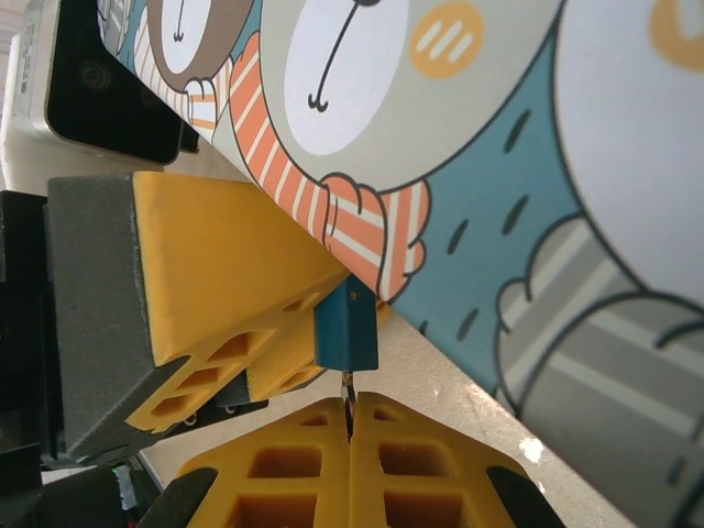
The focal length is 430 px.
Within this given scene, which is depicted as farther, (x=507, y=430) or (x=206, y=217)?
(x=507, y=430)

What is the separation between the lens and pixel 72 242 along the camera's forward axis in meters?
0.085

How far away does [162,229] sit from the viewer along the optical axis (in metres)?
0.072

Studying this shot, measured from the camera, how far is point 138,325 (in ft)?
0.235

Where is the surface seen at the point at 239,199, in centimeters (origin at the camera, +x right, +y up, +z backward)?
(-2.0, 1.1, -7.7)

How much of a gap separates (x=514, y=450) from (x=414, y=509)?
68 millimetres

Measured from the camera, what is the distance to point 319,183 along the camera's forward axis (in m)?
0.055

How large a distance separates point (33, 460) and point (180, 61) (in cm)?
9.9

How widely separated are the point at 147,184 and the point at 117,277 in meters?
0.018

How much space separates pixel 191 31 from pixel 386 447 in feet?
0.267

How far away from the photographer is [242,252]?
7.5 centimetres

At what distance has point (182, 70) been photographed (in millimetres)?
83

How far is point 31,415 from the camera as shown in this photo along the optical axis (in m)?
0.101

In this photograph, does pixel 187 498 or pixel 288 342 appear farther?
pixel 288 342

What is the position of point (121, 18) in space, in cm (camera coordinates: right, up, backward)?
(-5.7, 6.0, -10.7)

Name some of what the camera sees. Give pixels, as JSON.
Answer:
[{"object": "thin key", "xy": [348, 385]}]

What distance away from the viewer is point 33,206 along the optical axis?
0.106 m

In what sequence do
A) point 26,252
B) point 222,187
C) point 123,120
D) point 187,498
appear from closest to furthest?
point 187,498, point 222,187, point 26,252, point 123,120
